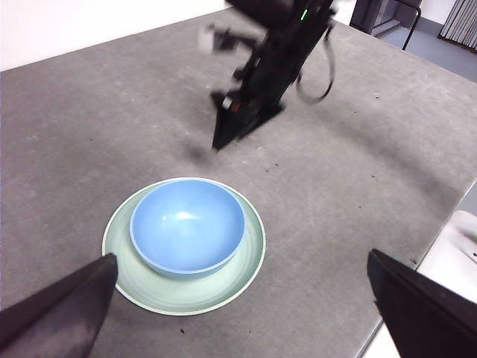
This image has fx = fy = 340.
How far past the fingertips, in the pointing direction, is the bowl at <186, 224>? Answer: Approx. 30.5 centimetres.
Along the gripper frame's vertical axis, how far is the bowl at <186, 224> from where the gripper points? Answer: 14.7 centimetres down.
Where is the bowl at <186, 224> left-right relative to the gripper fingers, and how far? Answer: 7.9 centimetres to the left.
